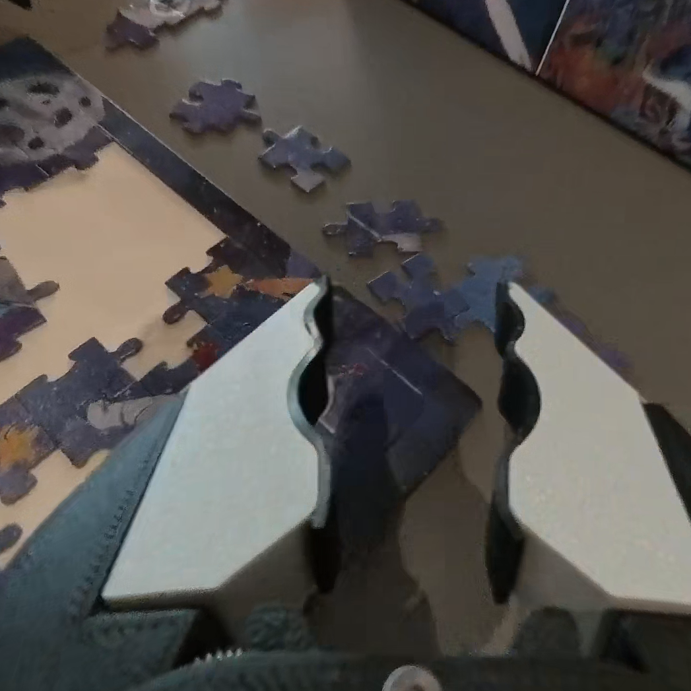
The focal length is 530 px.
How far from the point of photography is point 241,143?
25.2 cm

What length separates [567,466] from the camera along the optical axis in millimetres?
75

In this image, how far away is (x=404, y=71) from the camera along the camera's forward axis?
0.875 ft

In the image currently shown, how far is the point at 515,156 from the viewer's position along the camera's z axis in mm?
235

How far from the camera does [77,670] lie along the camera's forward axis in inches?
2.41

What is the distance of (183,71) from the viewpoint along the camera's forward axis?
0.277 meters

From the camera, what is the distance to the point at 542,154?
23.4 cm

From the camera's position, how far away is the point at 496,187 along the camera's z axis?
227 millimetres

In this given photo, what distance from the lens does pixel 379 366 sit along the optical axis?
0.635 ft
